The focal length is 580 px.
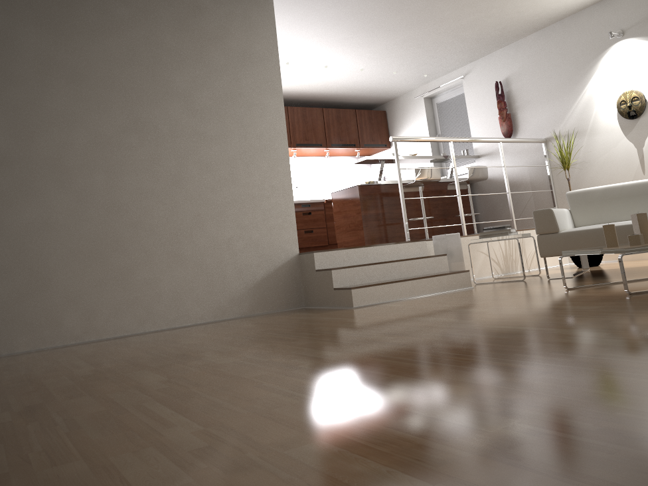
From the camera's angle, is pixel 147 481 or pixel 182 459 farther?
pixel 182 459

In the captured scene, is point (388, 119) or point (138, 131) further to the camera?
point (388, 119)

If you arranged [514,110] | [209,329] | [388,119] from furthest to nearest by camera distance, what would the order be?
[388,119]
[514,110]
[209,329]

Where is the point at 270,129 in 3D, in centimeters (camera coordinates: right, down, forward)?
(-47, -98, 499)

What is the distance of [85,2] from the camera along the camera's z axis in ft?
14.0

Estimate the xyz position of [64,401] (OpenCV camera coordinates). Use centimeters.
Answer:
(-89, 53, 212)

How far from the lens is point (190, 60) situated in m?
4.66

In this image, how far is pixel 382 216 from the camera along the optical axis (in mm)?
7106

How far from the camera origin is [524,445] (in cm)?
114

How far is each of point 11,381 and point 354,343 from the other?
1.54m

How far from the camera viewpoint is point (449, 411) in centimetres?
142

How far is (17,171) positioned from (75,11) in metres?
1.30

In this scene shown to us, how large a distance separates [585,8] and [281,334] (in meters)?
5.29

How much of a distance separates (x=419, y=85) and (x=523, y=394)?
25.1 ft

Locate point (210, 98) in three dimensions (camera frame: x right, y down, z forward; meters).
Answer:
(-0.95, -1.19, 4.73)

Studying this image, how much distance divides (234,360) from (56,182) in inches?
91.7

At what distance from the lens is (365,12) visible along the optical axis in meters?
5.65

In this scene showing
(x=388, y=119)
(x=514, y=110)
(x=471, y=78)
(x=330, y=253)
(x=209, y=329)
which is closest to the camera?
(x=209, y=329)

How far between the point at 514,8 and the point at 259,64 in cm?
296

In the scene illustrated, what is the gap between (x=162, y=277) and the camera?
4442 millimetres

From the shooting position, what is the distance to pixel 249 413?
5.33ft

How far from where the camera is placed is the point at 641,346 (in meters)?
1.88
